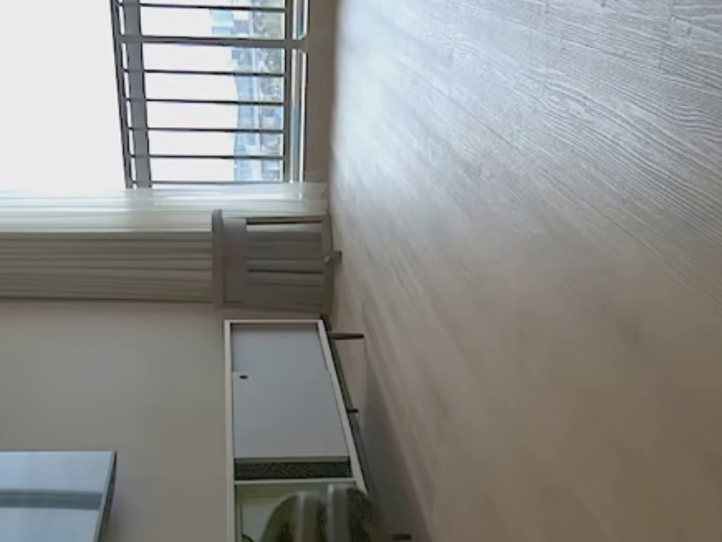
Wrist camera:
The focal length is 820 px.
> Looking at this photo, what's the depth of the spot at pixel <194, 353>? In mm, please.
It's 3348 millimetres away.
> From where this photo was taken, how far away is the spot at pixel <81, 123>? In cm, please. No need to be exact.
Its depth is about 415 centimetres.
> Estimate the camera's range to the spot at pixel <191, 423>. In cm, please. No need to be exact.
I'd say 288 centimetres.
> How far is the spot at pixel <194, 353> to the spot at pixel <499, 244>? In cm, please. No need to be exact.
Around 209 centimetres.
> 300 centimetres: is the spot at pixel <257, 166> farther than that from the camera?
Yes.
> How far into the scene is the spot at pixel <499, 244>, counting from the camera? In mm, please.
Roughly 1523 millimetres.
